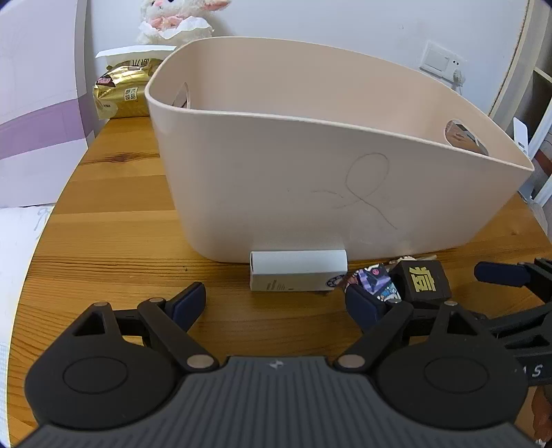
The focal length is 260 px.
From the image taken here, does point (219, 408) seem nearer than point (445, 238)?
Yes

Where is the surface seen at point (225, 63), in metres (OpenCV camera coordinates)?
(-0.051, -0.159, 0.217)

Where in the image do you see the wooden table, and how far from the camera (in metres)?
[113,224], 0.183 metres

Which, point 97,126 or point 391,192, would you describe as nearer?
point 391,192

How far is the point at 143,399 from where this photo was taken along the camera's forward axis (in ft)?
0.134

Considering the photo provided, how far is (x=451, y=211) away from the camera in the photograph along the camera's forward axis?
0.451 ft

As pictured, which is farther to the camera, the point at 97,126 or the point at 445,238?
the point at 97,126

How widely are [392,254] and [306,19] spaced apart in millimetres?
491

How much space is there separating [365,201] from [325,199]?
2.1cm

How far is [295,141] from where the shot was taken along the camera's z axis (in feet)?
0.293

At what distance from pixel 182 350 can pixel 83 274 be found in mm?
146

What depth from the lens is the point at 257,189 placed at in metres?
0.109

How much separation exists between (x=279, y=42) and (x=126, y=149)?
204 millimetres

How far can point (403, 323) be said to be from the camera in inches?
3.04

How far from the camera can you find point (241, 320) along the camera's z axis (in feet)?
0.494

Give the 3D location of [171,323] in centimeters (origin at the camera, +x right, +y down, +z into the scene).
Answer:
(-3.6, 3.4, 7.8)

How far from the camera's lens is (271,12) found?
1.248 ft

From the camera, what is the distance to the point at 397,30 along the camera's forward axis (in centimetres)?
41.7
